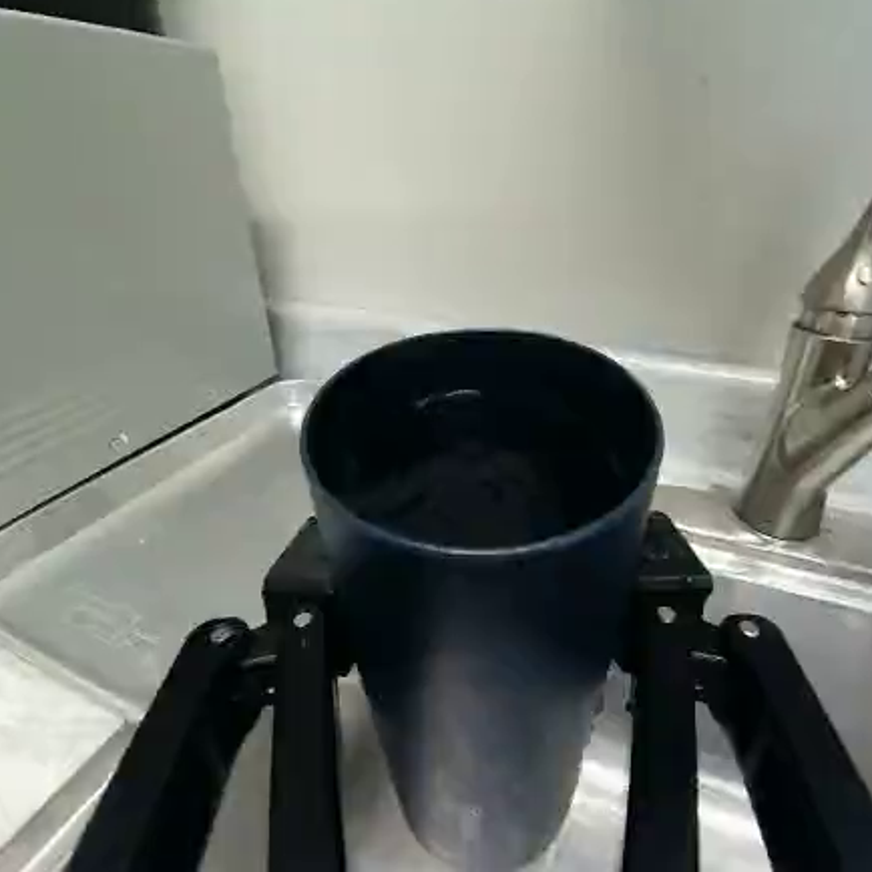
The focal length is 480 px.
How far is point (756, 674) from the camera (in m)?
0.107
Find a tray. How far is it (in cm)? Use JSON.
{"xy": [93, 585], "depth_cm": 30.2}
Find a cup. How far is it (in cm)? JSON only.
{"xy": [483, 461], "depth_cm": 16.7}
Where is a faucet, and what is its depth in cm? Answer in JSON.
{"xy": [838, 404], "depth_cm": 26.4}
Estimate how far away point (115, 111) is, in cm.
32.3
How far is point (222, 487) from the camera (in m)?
0.409
